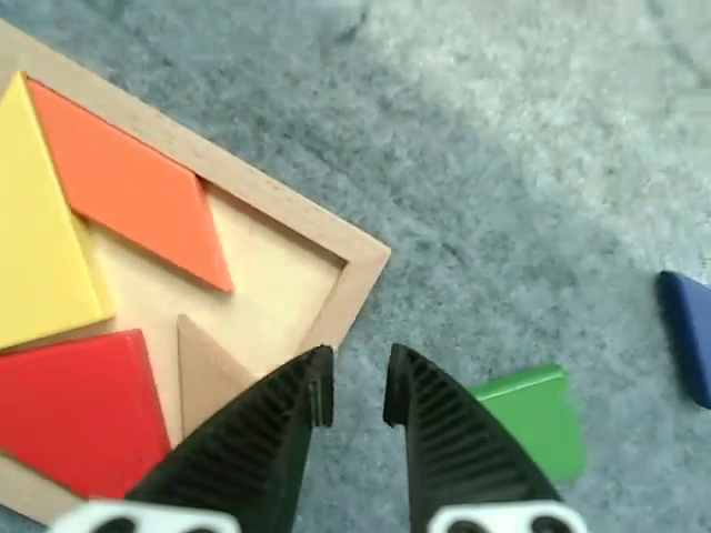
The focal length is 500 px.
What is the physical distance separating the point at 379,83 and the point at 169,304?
9.1cm

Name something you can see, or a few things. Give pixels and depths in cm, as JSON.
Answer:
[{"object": "tray", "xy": [361, 267], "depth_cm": 14.8}]

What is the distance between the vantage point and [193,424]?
154mm

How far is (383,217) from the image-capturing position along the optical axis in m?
0.155

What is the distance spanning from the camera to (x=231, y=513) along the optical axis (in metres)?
0.075

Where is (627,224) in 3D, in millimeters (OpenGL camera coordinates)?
(83, 14, -161)

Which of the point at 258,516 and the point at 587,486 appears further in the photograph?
the point at 587,486

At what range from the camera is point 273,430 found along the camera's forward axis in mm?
94

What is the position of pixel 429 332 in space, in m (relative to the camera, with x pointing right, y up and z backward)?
(0.019, -0.021, -0.159)

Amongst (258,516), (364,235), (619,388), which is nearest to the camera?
(258,516)

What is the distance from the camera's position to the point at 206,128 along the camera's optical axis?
147 millimetres

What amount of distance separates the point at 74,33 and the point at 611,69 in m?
0.158

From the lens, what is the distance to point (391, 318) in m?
0.158

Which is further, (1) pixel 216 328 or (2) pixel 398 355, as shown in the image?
(1) pixel 216 328

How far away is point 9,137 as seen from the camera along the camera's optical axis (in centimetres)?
13.4

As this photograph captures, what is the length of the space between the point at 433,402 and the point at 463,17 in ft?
0.371

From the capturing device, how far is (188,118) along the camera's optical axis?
14.6 cm

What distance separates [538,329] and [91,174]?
140 mm
